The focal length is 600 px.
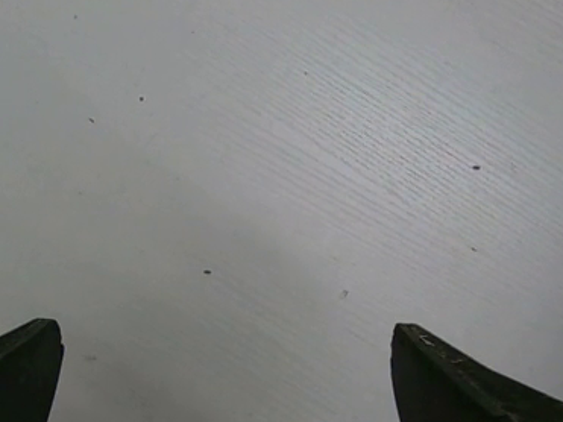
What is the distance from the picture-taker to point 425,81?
1.105 ft

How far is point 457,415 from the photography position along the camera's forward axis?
0.330 ft

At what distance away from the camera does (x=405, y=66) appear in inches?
13.26

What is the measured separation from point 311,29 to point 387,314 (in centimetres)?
16.1

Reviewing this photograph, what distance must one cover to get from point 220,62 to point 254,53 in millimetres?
19

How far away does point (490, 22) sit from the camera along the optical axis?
13.43 inches

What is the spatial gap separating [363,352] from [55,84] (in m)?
0.22

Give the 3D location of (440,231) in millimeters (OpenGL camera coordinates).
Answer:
(87, -12, -333)

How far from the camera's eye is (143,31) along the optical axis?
32.9cm

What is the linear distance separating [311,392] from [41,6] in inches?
10.15

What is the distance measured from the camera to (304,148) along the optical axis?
33.1 cm

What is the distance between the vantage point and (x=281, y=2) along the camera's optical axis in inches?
13.18

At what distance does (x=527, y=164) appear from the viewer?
1.107 ft

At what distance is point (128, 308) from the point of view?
0.32m

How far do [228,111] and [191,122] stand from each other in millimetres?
21

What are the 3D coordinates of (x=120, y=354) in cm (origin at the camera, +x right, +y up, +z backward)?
(-8.9, -7.9, -31.8)

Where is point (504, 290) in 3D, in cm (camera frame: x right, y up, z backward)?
(12.3, -4.4, -33.3)

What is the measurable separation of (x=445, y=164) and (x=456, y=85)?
0.142 feet
